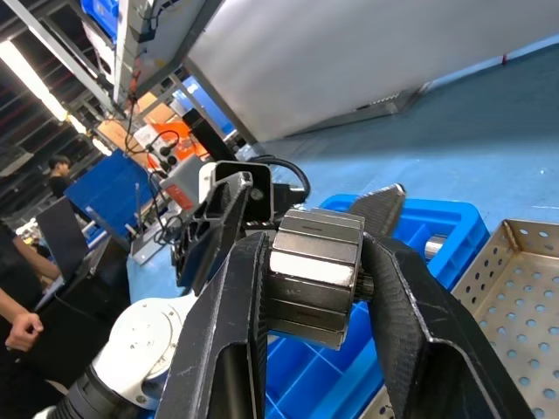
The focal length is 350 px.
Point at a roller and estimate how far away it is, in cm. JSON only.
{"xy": [312, 276], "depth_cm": 8.4}
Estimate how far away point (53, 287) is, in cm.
112.7
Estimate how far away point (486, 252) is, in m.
0.282
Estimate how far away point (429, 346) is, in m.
0.060
